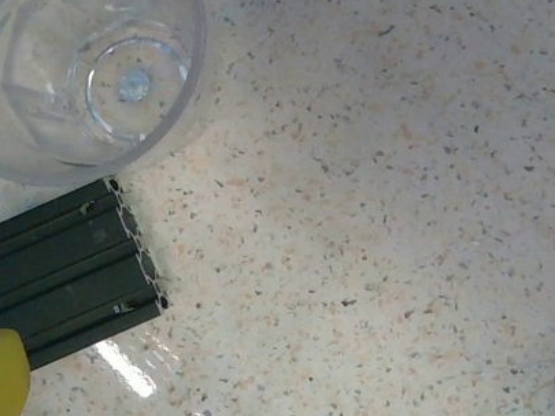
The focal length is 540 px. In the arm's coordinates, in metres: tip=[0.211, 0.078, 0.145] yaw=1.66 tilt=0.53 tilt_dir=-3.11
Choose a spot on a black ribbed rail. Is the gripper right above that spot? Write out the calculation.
Black ribbed rail: pixel (22, 277)
Going straight down, the gripper lands at: (281, 263)
Gap right in the image: about -0.105 m
Gap up in the image: about -0.004 m
Image right, in the arm's axes = (cos(yaw), sin(yaw)) = (cos(1.66), sin(1.66)) = (-0.089, 0.996)
Image up, in the arm's axes = (-sin(yaw), cos(yaw)) = (-0.996, -0.089)
Move = gap right * image right + gap up * image up = -0.105 * (-0.089, 0.996) + (-0.004) * (-0.996, -0.089) = (0.013, -0.104) m
New position = tip + move = (0.211, 0.078) + (0.013, -0.104) = (0.224, -0.026) m
Length of the move = sqrt(0.013^2 + (-0.104)^2) = 0.105 m
Lined up (within 0.02 m)? 0.105 >= 0.02, so no
